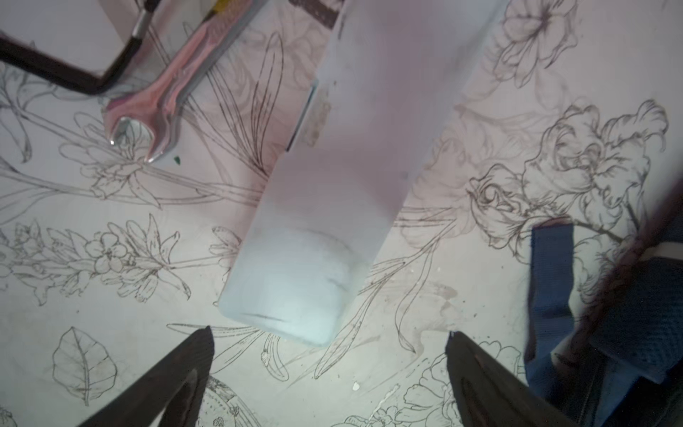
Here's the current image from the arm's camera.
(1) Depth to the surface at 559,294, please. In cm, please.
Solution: Roughly 16.6 cm.
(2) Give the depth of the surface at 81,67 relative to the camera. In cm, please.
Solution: 10.6 cm or so.
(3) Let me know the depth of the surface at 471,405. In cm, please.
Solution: It's about 8.7 cm away.
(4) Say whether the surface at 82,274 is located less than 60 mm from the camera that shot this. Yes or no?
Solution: No.
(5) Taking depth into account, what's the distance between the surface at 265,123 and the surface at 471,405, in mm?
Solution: Roughly 141 mm in a straight line.
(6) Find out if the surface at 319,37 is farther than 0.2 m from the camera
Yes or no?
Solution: No.
